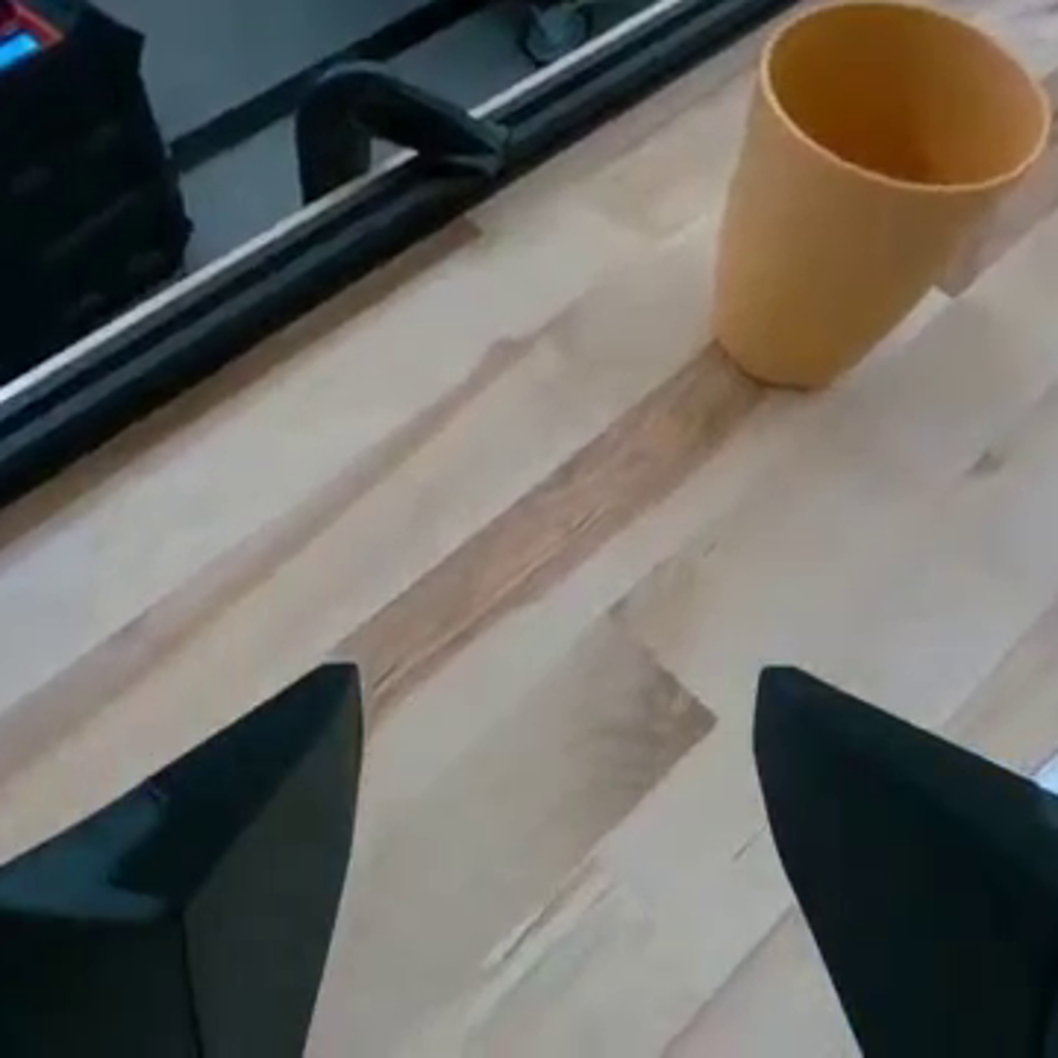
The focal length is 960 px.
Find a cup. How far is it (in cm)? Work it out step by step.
Location: (897, 127)
Edge pixels: (753, 109), (943, 267)
Size in pixels = sqrt((943 - 753)^2 + (267 - 109)^2) = 247 px
Actual size ≈ 7.0 cm
Distance from the camera = focal length * actual size / size in pixels = 960 * 7.0 / 247 = 27.2 cm
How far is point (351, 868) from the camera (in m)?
0.255
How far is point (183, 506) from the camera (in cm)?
30.2
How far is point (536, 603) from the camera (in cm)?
29.3
